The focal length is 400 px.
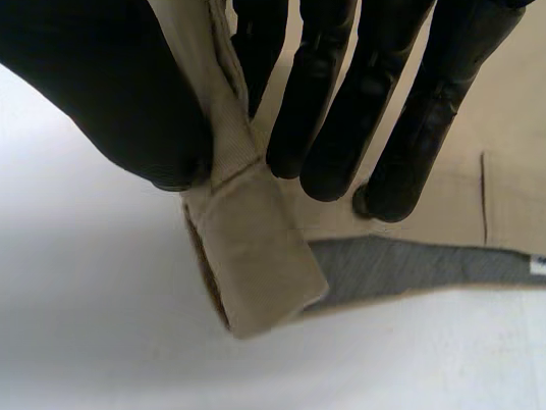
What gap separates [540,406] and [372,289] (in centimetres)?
13.3

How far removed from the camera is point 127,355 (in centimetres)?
18.3

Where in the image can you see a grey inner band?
(403,266)

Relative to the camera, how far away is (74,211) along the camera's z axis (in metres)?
0.19

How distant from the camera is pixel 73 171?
191 mm

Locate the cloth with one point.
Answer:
(251, 264)

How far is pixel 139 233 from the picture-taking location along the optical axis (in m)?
0.19

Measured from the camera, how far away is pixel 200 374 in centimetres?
18.7

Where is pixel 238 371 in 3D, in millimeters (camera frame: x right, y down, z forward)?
(-16, 80, 191)

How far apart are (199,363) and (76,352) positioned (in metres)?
0.06

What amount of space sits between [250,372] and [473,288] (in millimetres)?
143

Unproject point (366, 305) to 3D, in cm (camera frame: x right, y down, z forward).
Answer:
(4.9, 5.3, 21.3)

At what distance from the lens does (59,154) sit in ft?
0.62

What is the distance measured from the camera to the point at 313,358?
0.20 meters

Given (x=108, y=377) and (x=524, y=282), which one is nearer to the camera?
(x=108, y=377)

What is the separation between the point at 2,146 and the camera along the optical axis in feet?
0.61

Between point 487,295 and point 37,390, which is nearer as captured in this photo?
point 37,390

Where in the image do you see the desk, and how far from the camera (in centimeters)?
(67,325), 18.0 centimeters

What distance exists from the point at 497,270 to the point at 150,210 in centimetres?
20.9
